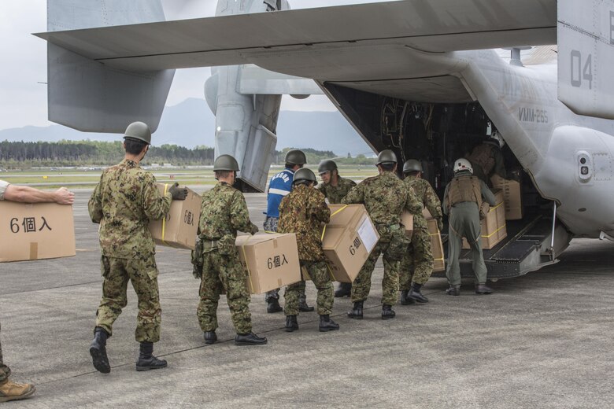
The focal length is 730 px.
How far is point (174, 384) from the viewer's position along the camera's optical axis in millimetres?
5359

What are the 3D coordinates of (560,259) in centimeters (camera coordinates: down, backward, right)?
(96, -1278, 445)

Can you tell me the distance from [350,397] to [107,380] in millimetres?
1871

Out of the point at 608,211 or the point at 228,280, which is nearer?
the point at 228,280

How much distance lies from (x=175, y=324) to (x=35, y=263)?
245 inches

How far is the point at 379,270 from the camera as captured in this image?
11.8m

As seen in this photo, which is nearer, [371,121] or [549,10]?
[549,10]

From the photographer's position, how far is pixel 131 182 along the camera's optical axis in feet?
18.7

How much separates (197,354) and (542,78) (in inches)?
273

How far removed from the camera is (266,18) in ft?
22.4

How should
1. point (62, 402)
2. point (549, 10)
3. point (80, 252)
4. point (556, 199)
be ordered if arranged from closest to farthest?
point (62, 402) → point (549, 10) → point (556, 199) → point (80, 252)

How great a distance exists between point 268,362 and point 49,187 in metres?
45.4

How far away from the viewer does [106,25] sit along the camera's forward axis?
7.47m

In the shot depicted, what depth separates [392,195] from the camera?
8.03m

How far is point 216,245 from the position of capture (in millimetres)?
6551

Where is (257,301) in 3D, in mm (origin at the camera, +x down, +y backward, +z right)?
(1202, -9023, -608)

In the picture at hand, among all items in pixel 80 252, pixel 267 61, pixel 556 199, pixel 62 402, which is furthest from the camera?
pixel 80 252

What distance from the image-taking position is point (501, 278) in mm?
9344

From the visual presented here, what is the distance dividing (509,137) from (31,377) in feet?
20.7

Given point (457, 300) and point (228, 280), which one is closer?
point (228, 280)

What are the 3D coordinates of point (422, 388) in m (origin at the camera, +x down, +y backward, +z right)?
(1.31, -5.20, 0.82)

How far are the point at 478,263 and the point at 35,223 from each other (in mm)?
5710

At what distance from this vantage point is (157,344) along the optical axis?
6613mm
